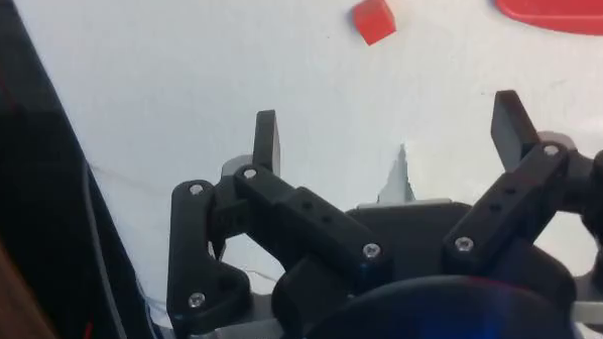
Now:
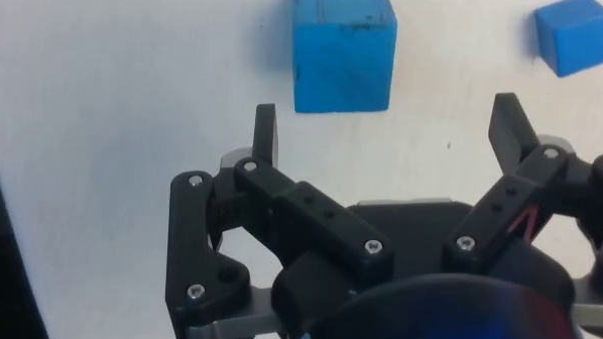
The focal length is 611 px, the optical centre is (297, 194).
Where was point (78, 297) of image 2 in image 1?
[70, 48]
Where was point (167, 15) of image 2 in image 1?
out of view
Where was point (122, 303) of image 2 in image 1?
[104, 52]
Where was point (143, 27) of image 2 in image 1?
out of view
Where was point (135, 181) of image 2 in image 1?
out of view
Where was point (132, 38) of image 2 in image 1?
out of view
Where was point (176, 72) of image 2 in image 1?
out of view
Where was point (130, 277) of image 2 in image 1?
[104, 26]
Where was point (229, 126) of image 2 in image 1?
out of view
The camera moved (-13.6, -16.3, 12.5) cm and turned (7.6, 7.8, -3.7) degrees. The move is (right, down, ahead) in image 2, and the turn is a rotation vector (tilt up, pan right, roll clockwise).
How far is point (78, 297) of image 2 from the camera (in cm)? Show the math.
Match in image 1: (70, 48)
Lens distortion: small
Corrected for the turn = (70, 48) rotated by (-7.6, -7.8, 3.7) degrees = (-15, 108)
Shift in y = 108 − 297 = -189 px
Pixels from centre = 108 − 194 = -86 px
Depth = (focal length × move down − pixels from centre × move ahead) ÷ shift = (611 × (-16.3) − (-86) × 12.5) ÷ (-189) = (-9959.3 − (-1075)) ÷ (-189) = -8884.3 ÷ (-189) = 47.0 cm
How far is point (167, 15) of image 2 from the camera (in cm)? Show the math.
Match in image 1: out of view, so can't triangulate
Depth ≈ 34.6 cm
